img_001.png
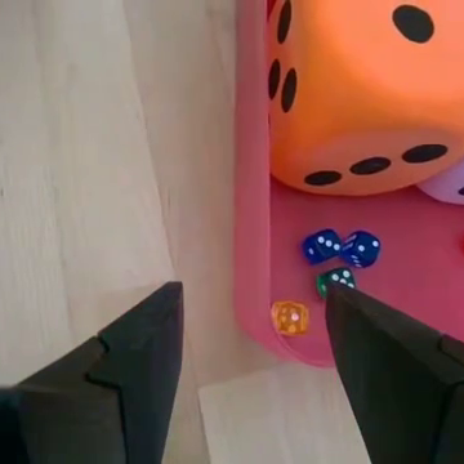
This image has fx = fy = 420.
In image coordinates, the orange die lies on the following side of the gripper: right.
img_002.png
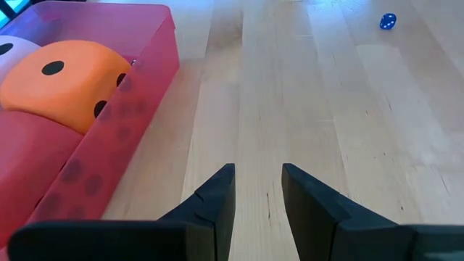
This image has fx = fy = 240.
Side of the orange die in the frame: left.
